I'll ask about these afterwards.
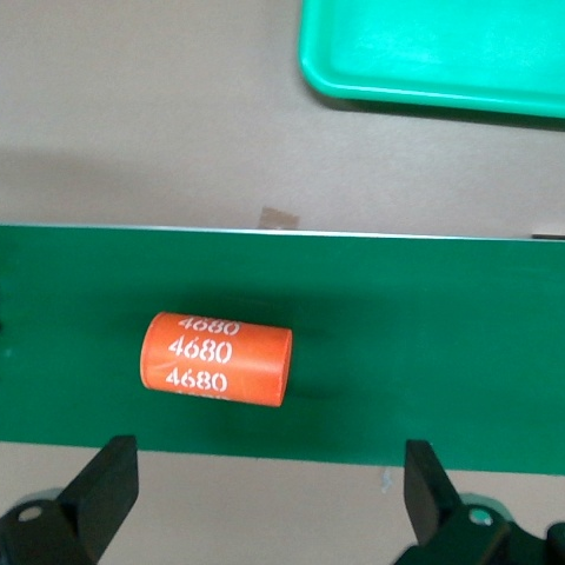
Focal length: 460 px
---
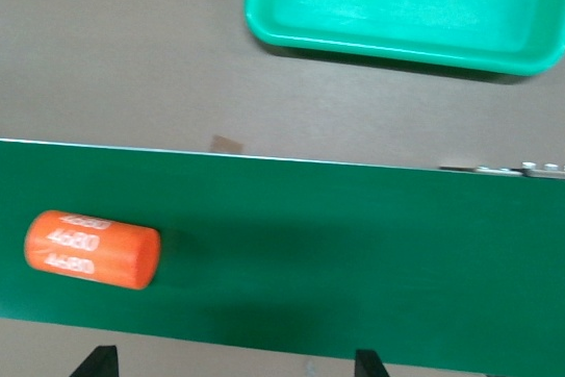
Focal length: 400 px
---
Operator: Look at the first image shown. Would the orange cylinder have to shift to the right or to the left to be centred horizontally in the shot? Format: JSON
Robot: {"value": "right"}
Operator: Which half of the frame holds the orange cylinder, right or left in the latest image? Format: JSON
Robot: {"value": "left"}
